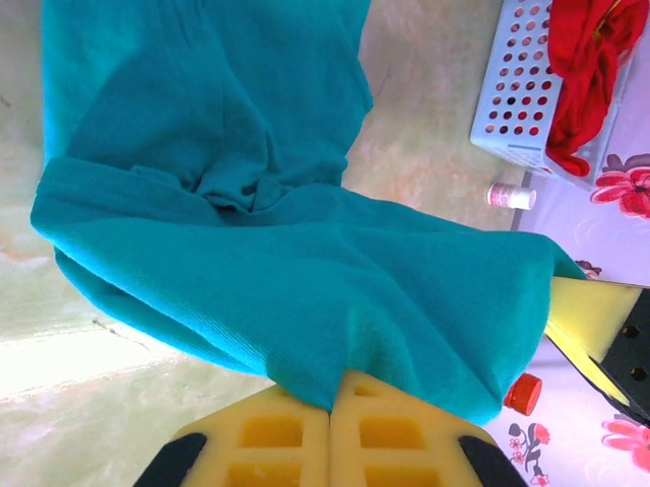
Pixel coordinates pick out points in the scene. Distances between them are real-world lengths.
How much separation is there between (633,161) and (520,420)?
43.8cm

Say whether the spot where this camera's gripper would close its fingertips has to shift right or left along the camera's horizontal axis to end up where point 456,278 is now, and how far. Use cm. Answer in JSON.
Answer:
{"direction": "right", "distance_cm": 4.3}

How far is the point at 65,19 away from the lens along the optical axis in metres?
0.160

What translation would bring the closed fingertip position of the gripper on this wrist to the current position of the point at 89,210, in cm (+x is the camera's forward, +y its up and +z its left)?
(6.5, 4.3, 9.6)

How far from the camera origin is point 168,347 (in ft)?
0.795

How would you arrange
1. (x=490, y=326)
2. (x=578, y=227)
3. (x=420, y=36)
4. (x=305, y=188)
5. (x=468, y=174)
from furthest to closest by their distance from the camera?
1. (x=578, y=227)
2. (x=468, y=174)
3. (x=420, y=36)
4. (x=305, y=188)
5. (x=490, y=326)

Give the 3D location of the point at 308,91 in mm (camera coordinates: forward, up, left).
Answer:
(255, 97, 11)

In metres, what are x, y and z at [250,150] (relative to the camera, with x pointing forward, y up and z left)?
(0.220, 0.051, 0.041)

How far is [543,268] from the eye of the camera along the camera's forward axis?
154 millimetres

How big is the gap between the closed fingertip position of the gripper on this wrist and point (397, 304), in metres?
0.025

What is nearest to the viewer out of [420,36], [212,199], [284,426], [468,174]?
[284,426]

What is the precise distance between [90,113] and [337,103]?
15.5 cm

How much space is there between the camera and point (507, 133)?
40.6cm

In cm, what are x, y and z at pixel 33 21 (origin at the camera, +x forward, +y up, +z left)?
(16.2, 9.1, 11.9)

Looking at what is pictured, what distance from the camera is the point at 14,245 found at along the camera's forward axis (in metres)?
0.176

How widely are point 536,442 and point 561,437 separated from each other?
4.1 centimetres

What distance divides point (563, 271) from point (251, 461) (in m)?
0.176

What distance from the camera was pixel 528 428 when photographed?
2.142 ft

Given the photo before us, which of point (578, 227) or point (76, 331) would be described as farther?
point (578, 227)

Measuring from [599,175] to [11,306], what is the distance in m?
0.688

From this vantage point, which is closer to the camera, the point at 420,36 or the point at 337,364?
the point at 337,364

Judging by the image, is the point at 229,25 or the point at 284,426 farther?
the point at 229,25

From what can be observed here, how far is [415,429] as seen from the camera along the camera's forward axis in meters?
0.068

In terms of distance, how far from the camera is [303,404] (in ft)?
0.243

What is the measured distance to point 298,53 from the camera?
0.796 ft

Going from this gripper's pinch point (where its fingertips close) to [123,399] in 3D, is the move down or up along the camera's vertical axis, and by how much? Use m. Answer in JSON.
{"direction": "down", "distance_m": 0.061}

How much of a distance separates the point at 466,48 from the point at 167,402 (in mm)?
406
